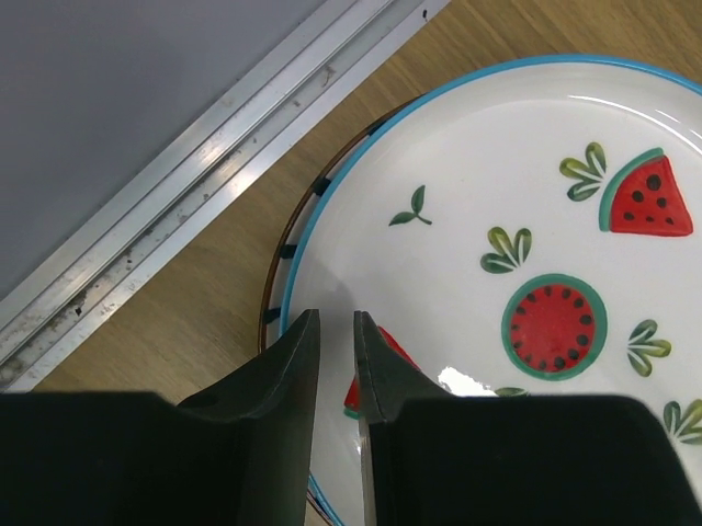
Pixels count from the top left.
Measured in 3D, the distance from the spot at pixel 423,290 to the spot at pixel 448,170 is 1.8 inches.
The z-distance from the camera to the dark-striped plate near 287,250 is 6.0 inches.
The spot at pixel 404,88 has a depth from the camera of 6.7 inches.
Seen from the camera, the aluminium rail near 208,164 lies at a depth of 6.6 inches.
Along the camera's viewing axis, the spot at pixel 437,224 is 6.2 inches out.
From the viewpoint of this photo, the spot at pixel 371,27 is 6.7 inches away.
